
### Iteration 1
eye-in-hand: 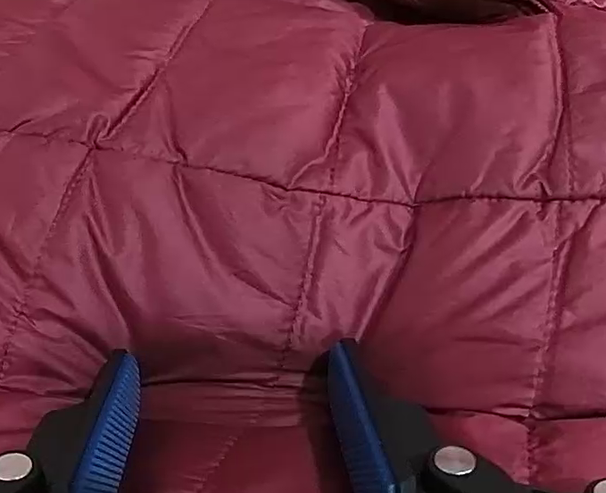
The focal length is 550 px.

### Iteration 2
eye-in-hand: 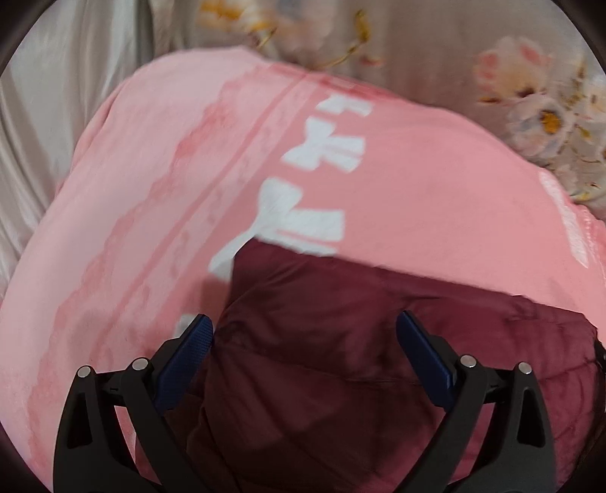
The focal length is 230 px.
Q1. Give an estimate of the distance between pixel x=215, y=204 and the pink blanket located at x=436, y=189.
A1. 25.2 cm

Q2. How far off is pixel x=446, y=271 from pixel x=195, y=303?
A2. 20.9 cm

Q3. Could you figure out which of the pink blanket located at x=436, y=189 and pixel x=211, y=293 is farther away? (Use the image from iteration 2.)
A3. the pink blanket located at x=436, y=189

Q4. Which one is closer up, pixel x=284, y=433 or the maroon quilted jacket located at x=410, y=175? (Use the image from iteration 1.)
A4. pixel x=284, y=433

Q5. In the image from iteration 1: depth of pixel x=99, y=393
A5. 9.3 cm

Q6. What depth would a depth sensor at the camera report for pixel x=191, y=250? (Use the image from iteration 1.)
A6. 12.5 cm

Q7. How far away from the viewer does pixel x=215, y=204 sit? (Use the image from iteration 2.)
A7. 20.5 cm

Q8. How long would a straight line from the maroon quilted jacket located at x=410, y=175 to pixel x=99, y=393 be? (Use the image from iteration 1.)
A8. 9.0 cm

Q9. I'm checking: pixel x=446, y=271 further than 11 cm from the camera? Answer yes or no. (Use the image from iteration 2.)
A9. yes

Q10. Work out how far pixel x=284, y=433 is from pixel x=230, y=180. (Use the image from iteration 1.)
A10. 6.3 cm

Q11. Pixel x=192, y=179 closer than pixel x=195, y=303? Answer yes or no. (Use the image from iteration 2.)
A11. no

